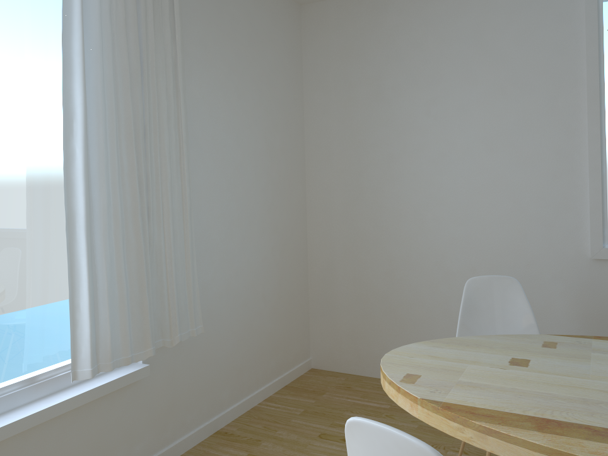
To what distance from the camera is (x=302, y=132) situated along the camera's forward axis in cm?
408

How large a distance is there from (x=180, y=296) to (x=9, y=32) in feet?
4.59

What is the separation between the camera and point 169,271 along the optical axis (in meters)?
2.72

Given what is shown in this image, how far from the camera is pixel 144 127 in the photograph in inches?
102

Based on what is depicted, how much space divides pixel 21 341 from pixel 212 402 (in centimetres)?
124

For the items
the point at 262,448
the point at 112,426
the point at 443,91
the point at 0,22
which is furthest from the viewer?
the point at 443,91

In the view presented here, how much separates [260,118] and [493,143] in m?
1.49

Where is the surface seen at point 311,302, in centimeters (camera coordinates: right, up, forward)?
(5, -55, 420)

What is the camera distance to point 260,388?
3639 mm

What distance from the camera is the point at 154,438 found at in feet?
9.20

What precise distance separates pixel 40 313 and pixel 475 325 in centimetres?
196

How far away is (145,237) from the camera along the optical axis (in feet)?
8.37

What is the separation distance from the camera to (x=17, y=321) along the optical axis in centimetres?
224

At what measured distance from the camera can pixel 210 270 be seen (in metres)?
3.16

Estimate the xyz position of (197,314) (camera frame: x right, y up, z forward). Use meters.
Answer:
(-0.55, -0.45, 2.94)

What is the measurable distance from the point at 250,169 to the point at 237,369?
47.6 inches

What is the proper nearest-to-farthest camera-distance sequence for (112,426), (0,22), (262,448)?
(0,22), (112,426), (262,448)

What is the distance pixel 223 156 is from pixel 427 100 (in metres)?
1.42

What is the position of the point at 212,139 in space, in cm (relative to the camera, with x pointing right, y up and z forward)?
(-52, 51, 314)

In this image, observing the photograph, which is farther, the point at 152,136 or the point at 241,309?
the point at 241,309

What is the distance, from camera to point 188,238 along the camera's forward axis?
2.86m

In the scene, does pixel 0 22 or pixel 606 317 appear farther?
pixel 606 317

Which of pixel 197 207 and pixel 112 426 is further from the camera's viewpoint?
pixel 197 207
